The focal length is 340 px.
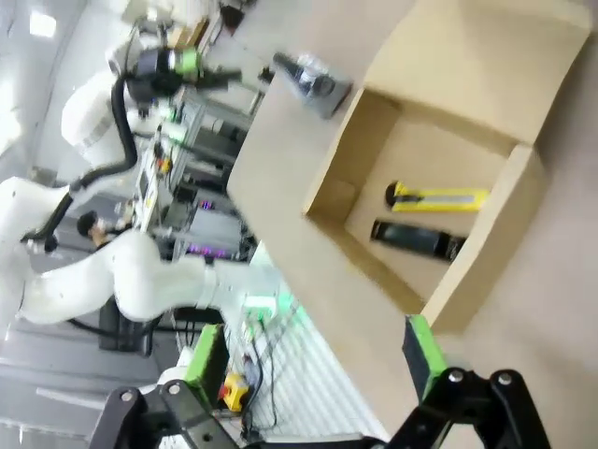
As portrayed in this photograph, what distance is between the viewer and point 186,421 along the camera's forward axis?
3.22 inches

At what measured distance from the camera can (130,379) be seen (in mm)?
3505

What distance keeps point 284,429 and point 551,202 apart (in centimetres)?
72.9

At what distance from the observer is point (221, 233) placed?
2.24 metres

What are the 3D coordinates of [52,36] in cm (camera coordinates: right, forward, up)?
(-335.0, 315.2, 265.7)

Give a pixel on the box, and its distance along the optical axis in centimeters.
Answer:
[329, 182], 43.3 centimeters

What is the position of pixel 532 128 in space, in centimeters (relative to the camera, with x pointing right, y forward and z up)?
(18.7, 21.6, 8.3)

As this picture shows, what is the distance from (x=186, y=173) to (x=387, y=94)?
208.5 cm

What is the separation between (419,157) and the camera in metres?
0.41

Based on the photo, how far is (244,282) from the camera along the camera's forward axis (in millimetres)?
784

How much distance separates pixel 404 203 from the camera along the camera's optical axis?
40.0 centimetres

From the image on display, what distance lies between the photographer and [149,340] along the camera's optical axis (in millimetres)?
2175

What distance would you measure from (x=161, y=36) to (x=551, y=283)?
2.016 feet

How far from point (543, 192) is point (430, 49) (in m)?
0.20

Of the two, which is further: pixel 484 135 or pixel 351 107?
pixel 351 107

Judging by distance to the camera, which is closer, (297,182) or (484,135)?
(484,135)

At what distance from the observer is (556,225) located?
25.4cm

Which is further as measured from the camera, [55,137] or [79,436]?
[55,137]
